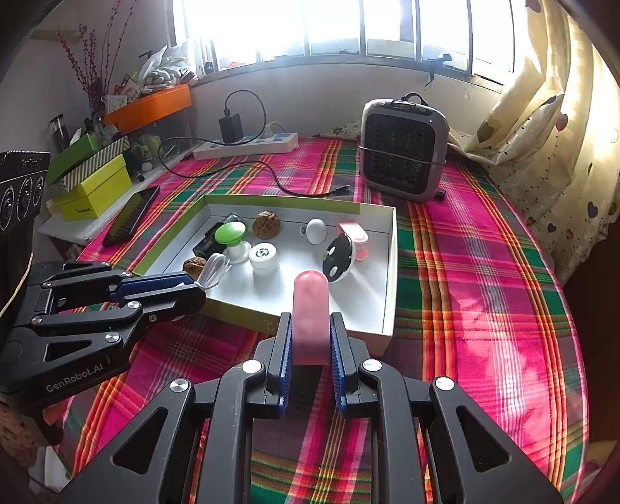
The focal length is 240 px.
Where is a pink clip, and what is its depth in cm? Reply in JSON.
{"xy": [352, 228], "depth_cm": 22.9}
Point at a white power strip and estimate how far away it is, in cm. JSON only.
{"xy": [283, 142], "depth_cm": 44.8}
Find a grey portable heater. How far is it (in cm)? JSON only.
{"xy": [403, 142], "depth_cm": 25.3}
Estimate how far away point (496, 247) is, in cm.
23.0
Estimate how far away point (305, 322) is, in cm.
10.6
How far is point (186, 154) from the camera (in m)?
0.566
